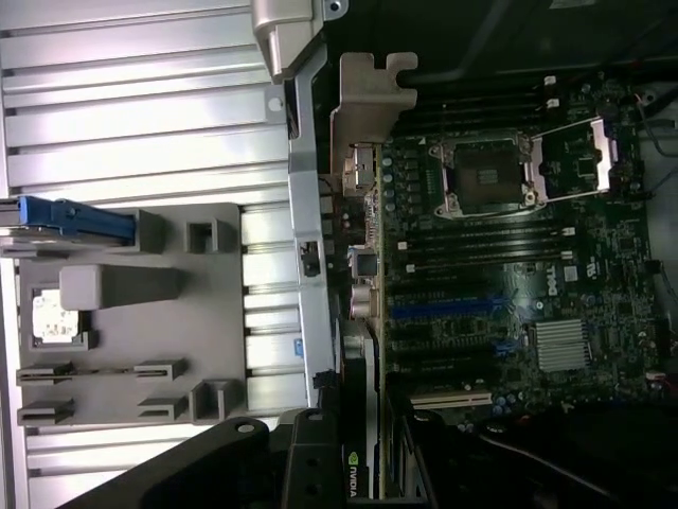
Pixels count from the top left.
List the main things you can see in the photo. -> I can see an open computer case with a motherboard, a graphics card, a grey tray holding some parts, a ridged metal surface and the dark gripper.
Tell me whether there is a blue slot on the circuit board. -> Yes, there is a long blue slot on the circuit board.
how far is it the spot at pixel 76,301 to the spot at pixel 367,47
Report lengths in centimetres. Tell me briefly. -> Looks like 27.4 cm.
Of the gpu at 364,392 and the spot at pixel 367,47, which is a longer way from the camera? Tell me briefly. -> The more distant is the spot at pixel 367,47.
Next, the distance between the spot at pixel 370,378 and the spot at pixel 616,82. Report lengths in centimetres. Tell me briefly. -> Just about 40.5 cm.
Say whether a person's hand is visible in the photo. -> No, no hand is visible.
For the spot at pixel 214,311 and the spot at pixel 370,378, whose distance to the camera is larger? Tell me briefly. -> It would be the spot at pixel 214,311.
